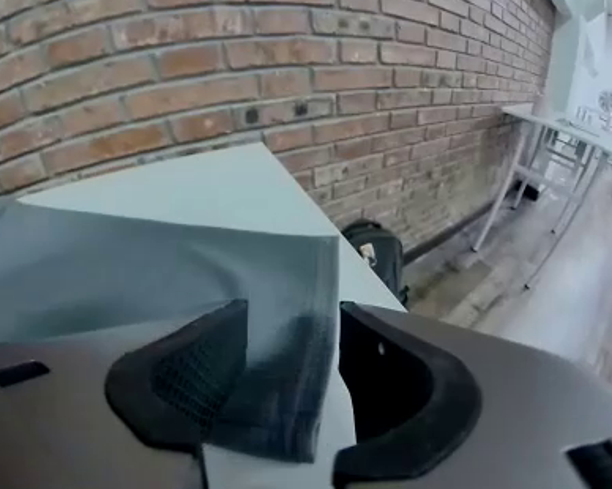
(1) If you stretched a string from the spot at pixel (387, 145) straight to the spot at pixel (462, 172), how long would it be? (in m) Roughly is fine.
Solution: 0.60 metres
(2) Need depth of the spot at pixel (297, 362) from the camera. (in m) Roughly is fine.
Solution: 0.12 metres
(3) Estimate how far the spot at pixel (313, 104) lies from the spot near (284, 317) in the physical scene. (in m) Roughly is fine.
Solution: 0.46 metres
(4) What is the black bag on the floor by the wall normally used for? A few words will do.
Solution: Carrying personal belongings
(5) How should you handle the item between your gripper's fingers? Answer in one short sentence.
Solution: Grip the fabric's edge firmly but gently, and move it slowly so it doesn't bunch up or slip.
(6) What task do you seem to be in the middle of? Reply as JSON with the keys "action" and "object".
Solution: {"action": "handling or arranging, possibly folding", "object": "dark grey-green fabric"}
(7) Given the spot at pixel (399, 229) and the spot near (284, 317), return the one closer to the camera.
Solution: the spot near (284, 317)
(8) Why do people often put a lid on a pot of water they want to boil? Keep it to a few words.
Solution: To trap heat and boil faster
